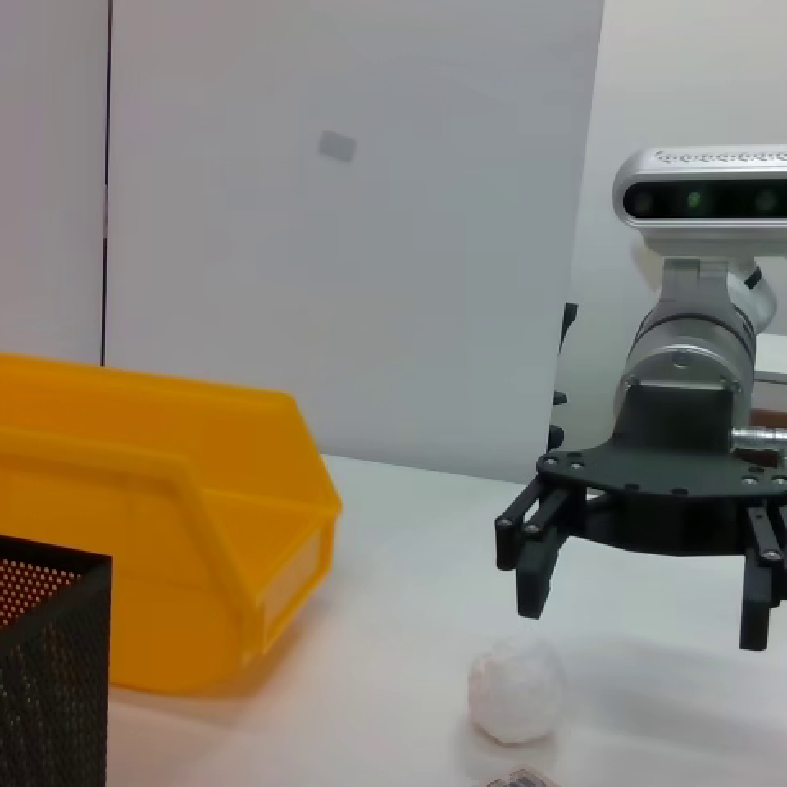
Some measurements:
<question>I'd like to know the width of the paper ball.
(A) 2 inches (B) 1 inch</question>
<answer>A</answer>
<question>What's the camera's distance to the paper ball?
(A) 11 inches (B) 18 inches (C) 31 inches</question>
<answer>B</answer>
